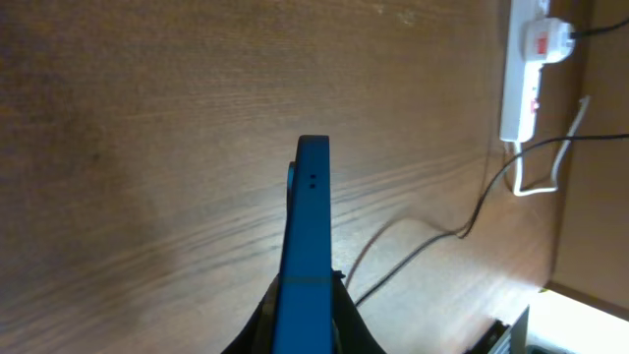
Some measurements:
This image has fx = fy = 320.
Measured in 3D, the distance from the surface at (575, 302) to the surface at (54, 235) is 0.991 m.
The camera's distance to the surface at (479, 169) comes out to 0.420 m.
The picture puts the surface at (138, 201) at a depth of 0.168 m.
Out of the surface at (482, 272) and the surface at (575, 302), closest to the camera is the surface at (482, 272).
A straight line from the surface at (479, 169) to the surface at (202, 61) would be 0.374 m long.
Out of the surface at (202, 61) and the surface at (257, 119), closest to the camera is the surface at (202, 61).
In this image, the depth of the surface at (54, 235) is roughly 0.148 m.
